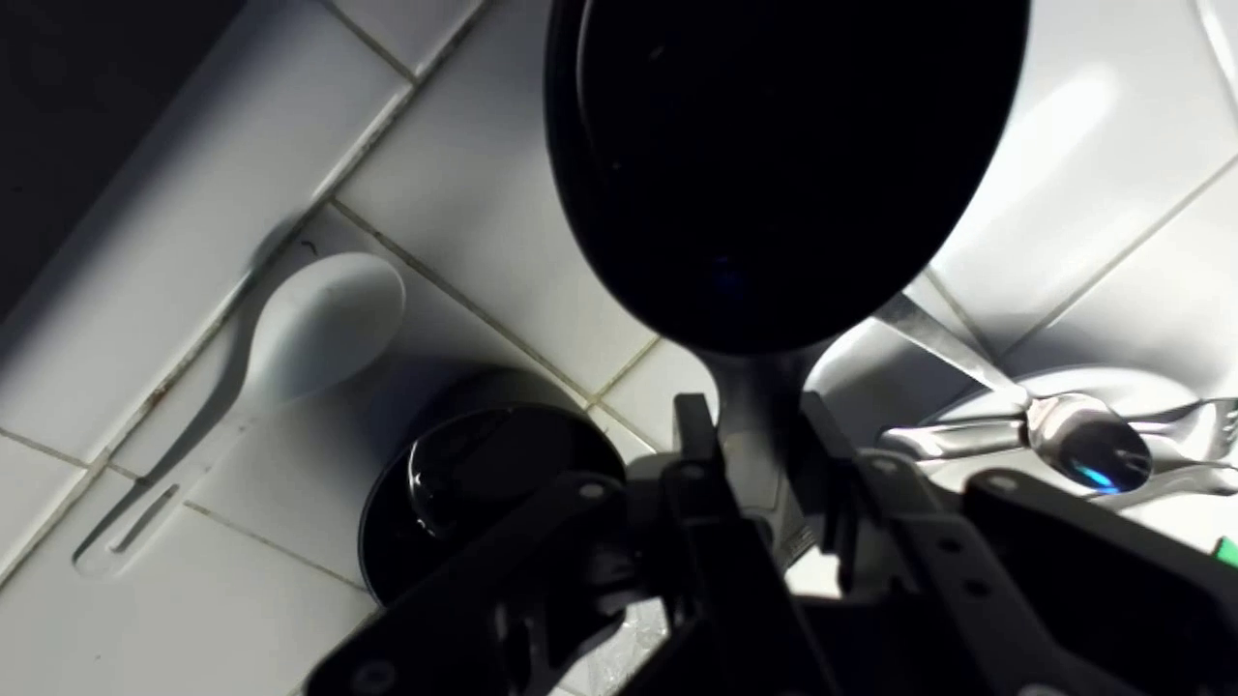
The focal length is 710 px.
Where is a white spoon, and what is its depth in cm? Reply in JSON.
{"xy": [333, 312], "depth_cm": 20.8}
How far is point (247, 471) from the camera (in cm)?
23.0
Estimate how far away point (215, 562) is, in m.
0.24
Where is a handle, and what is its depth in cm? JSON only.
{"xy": [987, 375], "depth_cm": 24.5}
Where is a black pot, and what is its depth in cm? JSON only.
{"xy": [505, 433], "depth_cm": 23.5}
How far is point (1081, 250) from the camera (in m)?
0.26
